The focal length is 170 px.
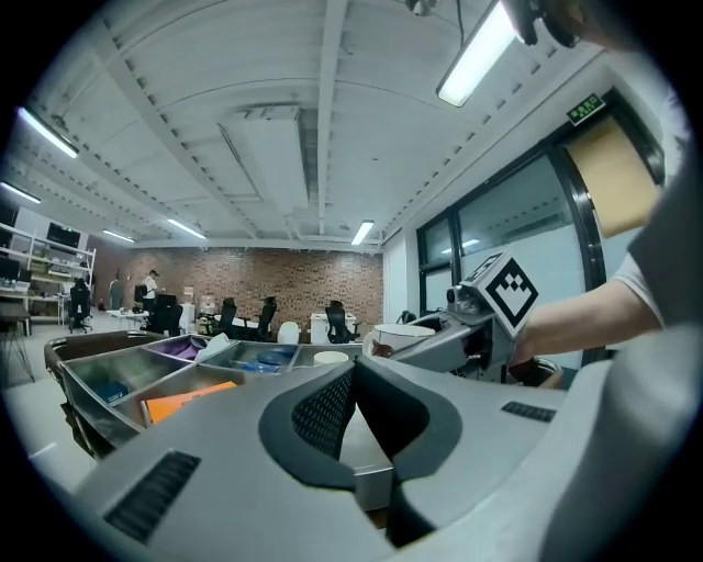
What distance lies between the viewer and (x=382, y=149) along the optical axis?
64.74 inches

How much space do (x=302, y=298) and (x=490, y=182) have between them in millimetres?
4117

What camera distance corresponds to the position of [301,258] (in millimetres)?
4021

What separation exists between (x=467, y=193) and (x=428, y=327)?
102.70 inches

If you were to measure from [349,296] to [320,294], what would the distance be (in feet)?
2.429

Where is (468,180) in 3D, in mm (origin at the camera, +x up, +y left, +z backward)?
(1259, -1451, -1670)

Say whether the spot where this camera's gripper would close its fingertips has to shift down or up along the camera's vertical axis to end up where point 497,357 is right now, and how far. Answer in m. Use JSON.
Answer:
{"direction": "down", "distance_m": 0.024}

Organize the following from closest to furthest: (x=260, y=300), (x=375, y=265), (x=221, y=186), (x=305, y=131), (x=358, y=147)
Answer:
(x=305, y=131)
(x=358, y=147)
(x=221, y=186)
(x=260, y=300)
(x=375, y=265)

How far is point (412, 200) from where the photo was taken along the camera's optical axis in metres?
2.646

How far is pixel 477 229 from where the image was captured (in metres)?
1.878

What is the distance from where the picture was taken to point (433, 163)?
1.755m

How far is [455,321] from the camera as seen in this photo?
167 mm

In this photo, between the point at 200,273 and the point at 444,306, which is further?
the point at 200,273

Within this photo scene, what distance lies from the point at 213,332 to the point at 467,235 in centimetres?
444.3

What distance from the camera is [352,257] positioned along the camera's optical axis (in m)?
4.276

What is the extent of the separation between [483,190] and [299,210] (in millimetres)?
3014

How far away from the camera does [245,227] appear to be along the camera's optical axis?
3.213 metres

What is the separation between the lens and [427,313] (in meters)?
2.830

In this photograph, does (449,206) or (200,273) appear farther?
(200,273)

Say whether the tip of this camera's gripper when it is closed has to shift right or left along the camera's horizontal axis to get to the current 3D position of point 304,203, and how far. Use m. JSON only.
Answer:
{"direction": "left", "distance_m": 0.715}

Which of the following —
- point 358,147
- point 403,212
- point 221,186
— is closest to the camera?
point 358,147

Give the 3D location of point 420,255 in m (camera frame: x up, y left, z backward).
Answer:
(0.488, -1.316, -3.144)

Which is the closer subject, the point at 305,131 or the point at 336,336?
the point at 305,131

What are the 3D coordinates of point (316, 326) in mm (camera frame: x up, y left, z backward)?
(-1012, 794, -3449)

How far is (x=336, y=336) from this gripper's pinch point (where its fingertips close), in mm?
3047

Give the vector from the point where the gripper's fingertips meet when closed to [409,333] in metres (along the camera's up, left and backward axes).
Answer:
(-0.004, -0.051, -0.059)

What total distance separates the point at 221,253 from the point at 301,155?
370.4 cm
